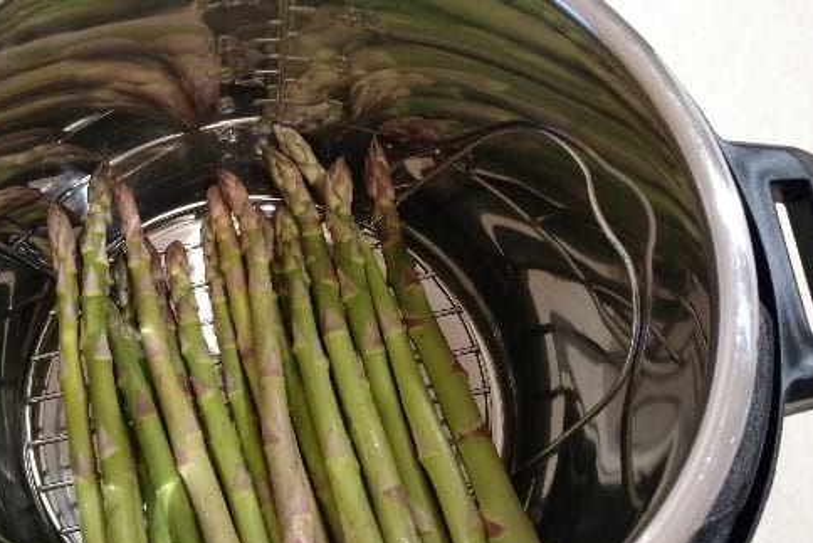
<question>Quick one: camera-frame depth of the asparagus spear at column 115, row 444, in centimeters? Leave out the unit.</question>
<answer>46.2</answer>
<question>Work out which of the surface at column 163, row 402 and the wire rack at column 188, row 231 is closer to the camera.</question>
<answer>surface at column 163, row 402</answer>
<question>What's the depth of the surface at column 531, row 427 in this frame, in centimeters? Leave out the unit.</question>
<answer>52.1</answer>
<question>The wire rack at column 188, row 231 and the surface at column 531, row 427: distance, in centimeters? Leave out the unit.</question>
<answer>15.1</answer>
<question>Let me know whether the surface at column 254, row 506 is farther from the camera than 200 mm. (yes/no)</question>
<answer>Yes</answer>
